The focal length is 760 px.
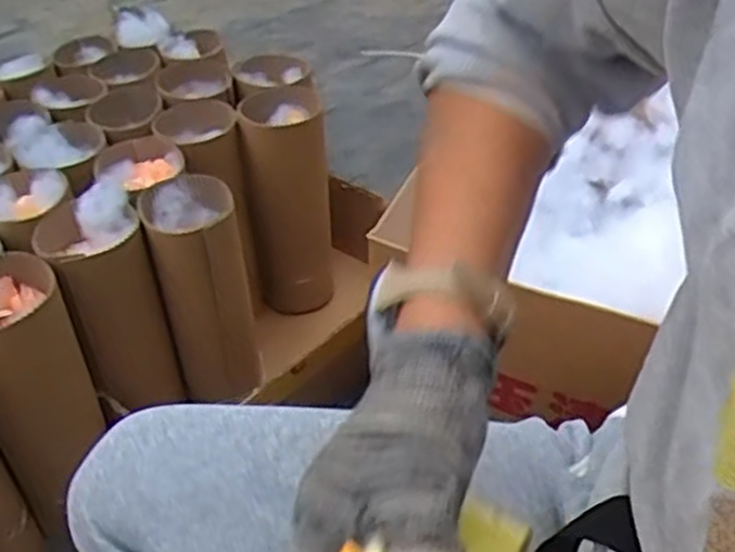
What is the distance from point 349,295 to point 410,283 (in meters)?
0.694

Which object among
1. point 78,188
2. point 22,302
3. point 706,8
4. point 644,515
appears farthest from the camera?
point 78,188

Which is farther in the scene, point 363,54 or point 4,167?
point 363,54

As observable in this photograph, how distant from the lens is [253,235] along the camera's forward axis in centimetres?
91.9

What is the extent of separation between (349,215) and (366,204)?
0.030 meters

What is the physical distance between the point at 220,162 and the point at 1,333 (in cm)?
30.5

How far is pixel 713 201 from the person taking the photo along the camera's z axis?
207mm

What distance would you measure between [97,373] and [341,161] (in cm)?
66.3

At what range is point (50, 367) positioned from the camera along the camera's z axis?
680mm

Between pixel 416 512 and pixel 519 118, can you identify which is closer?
pixel 416 512

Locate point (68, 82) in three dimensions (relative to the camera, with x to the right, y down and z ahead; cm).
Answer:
(-33.2, -21.5, 83.3)

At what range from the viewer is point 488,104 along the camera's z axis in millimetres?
337

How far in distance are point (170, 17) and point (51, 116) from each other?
2.774 feet

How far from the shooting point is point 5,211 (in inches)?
27.26

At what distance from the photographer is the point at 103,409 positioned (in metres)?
0.753

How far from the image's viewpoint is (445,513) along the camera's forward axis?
244mm

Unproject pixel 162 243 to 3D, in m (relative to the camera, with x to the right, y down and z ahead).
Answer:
(-0.189, -0.030, 0.695)

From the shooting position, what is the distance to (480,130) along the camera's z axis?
332 mm

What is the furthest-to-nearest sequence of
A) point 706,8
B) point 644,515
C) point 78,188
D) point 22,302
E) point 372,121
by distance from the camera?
point 372,121, point 78,188, point 22,302, point 644,515, point 706,8

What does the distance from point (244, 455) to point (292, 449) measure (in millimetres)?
28

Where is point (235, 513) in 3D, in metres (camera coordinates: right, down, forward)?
(-0.072, 0.129, 0.411)

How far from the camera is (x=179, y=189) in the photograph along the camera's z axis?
0.743 meters

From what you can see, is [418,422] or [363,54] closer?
[418,422]
